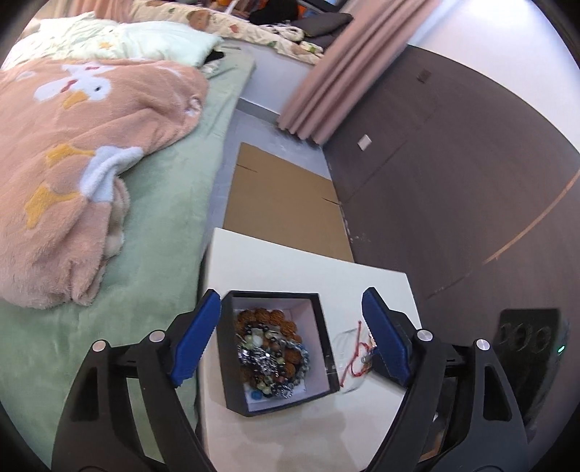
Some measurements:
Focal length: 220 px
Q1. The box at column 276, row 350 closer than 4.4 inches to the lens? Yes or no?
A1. No.

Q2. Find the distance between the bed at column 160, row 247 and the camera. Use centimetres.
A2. 23.7 centimetres.

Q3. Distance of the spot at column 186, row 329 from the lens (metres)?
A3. 0.078 metres.

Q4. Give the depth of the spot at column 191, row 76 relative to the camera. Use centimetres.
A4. 38.7 centimetres.

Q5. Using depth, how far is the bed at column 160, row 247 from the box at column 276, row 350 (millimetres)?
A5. 180 millimetres.

